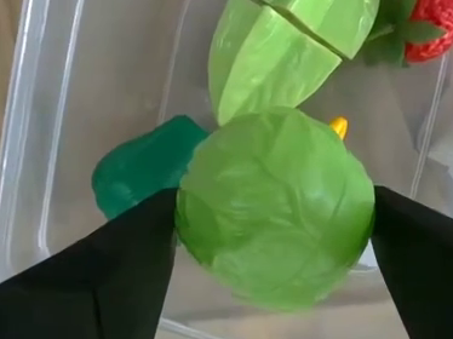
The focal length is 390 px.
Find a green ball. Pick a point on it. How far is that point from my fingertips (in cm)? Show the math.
Where the fingertips would meet: at (278, 203), depth ≈ 10.9 cm
Green ball: at (276, 201), depth ≈ 8.3 cm
Ahead = object depth − fingertip depth = 8.3 − 10.9 = -2.6 cm
Right of the fingertips ≈ -0.3 cm
Down from the fingertips ≈ -0.5 cm
Straight-line distance = √(ahead² + right² + down²) = √((-2.6)² + (-0.3)² + (-0.5)²) = 2.7 cm
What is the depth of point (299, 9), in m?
0.13
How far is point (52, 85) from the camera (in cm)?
20.2
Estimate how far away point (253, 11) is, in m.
0.14
